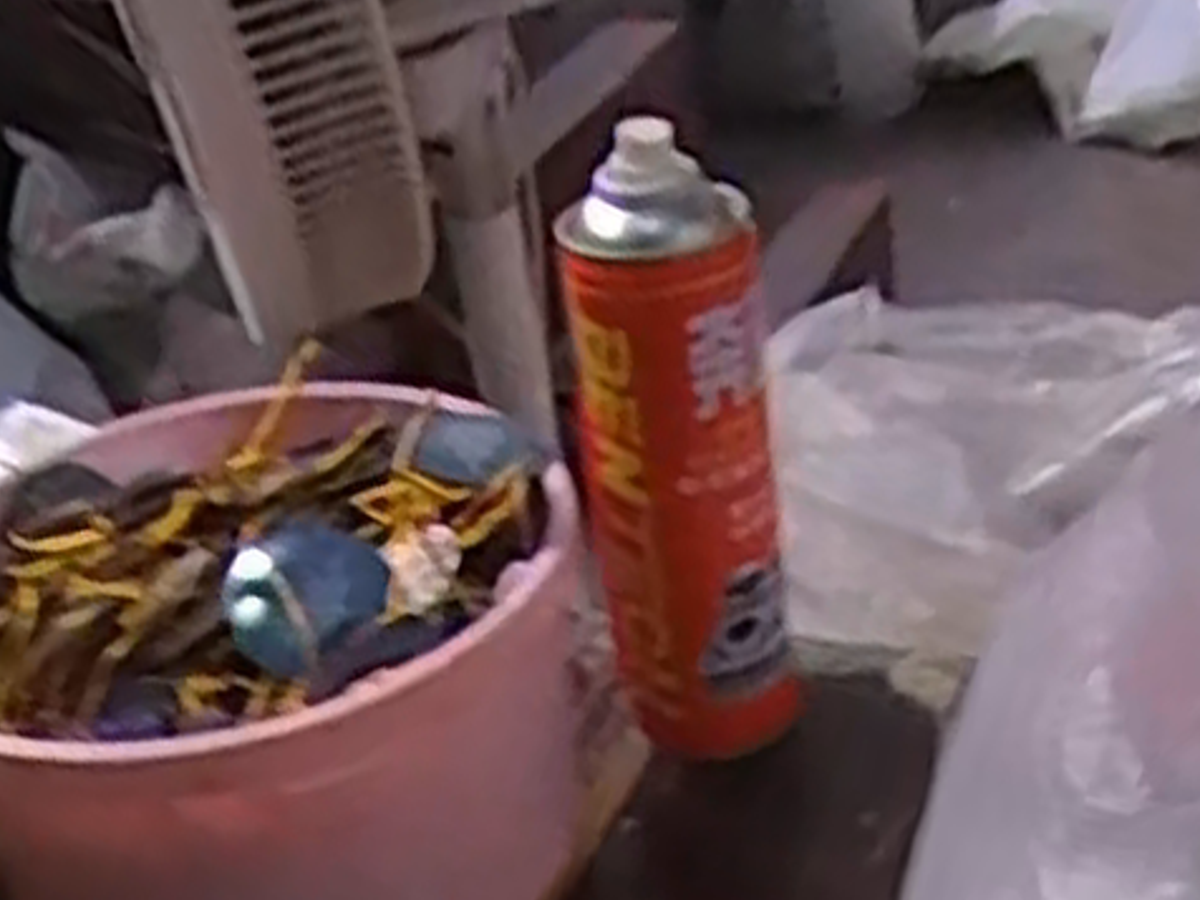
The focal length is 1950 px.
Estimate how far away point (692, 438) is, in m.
0.678
